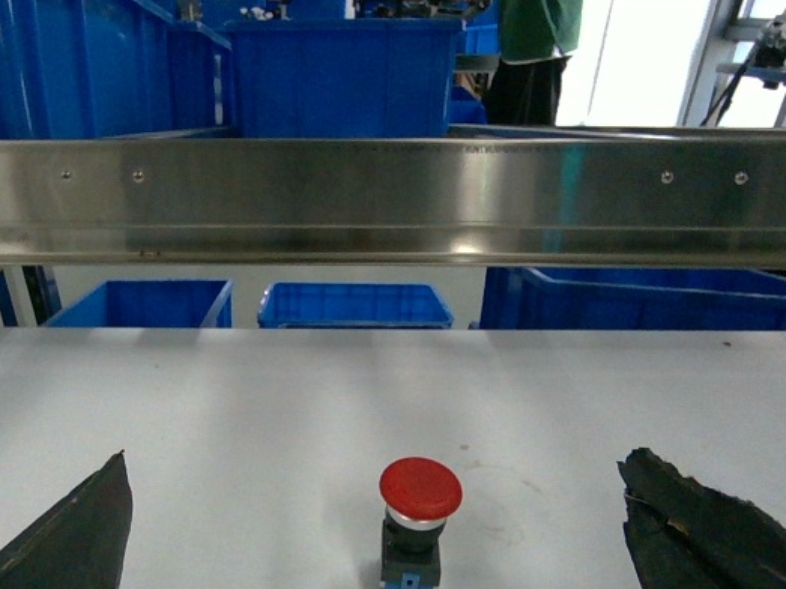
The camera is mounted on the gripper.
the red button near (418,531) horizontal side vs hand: right
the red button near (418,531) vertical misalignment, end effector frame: down by 0.143 m
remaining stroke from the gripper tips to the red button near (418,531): 0.127 m
